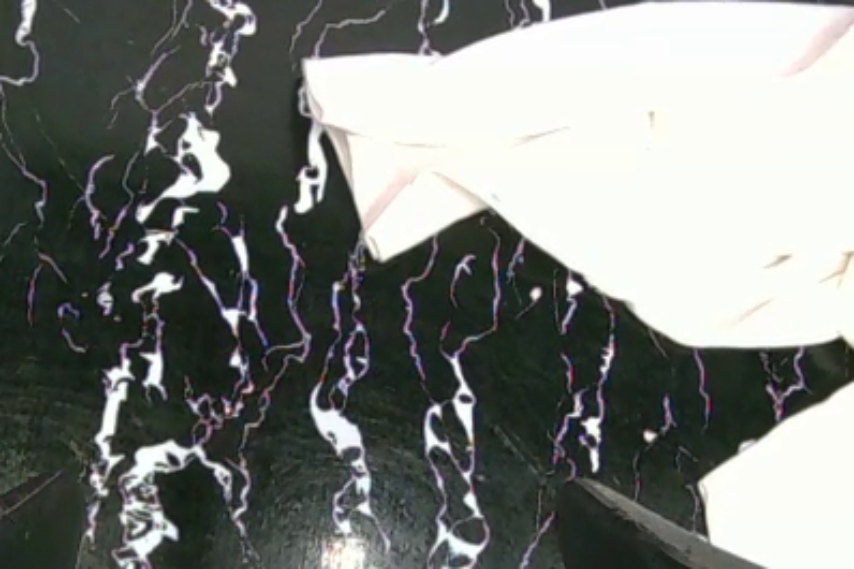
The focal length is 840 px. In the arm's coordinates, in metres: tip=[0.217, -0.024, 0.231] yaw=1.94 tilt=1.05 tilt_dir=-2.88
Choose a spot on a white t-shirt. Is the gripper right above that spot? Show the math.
White t-shirt: pixel (713, 222)
Going straight down, the gripper lands at: (222, 520)
Gap right in the image ≈ 0.240 m
Gap up in the image ≈ 0.153 m
Image right, in the arm's axes = (cos(yaw), sin(yaw)) = (cos(1.94), sin(1.94)) = (-0.361, 0.933)
Image up, in the arm's axes = (-sin(yaw), cos(yaw)) = (-0.933, -0.361)
Move = gap right × image right + gap up × image up = 0.240 × (-0.361, 0.933) + 0.153 × (-0.933, -0.361) = (-0.229, 0.169) m
New position = tip + move = (0.217, -0.024) + (-0.229, 0.169) = (-0.012, 0.145) m
Distance to move = √((-0.229)² + 0.169²) = 0.285 m
Lined up (within 0.02 m)? 0.285 ≥ 0.02, so no
